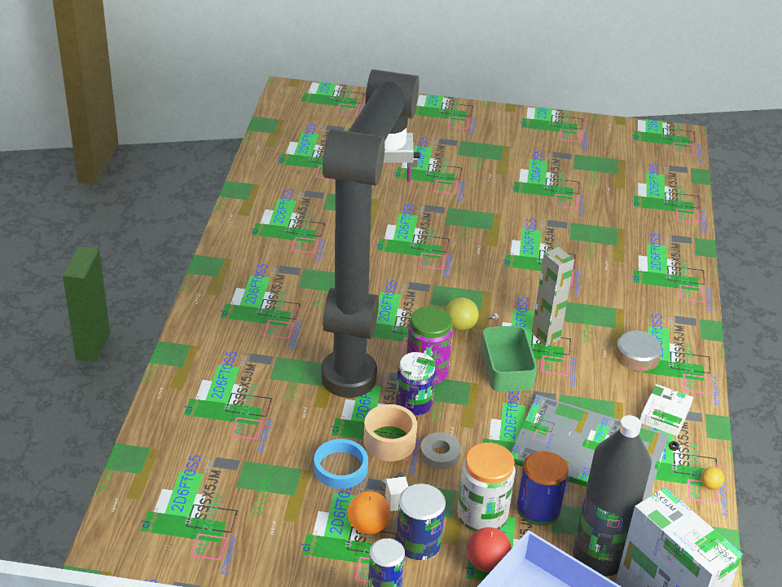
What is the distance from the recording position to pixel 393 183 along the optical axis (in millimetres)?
2878

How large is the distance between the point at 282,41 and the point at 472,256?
1797mm

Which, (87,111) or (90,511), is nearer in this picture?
(90,511)

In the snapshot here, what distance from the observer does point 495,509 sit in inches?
82.34

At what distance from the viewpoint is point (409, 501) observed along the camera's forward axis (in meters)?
2.03

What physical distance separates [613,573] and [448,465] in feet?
1.11

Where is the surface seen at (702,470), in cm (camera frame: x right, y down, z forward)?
(54.8, 31.1, 226.1)

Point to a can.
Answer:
(420, 521)

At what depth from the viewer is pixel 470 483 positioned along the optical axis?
2066 millimetres

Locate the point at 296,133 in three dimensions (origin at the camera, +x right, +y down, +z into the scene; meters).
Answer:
(-0.221, -0.375, 3.015)

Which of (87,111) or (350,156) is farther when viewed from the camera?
(87,111)

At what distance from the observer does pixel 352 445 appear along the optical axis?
223.9 centimetres

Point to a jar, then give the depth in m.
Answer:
(415, 382), 2.274 m

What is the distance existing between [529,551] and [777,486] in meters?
1.49

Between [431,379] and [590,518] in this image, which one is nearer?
[590,518]

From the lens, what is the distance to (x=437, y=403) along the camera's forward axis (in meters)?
2.36

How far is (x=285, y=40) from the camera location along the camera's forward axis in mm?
4235

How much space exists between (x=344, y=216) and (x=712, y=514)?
2.636 ft

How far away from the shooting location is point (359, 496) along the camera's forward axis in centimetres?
210.2
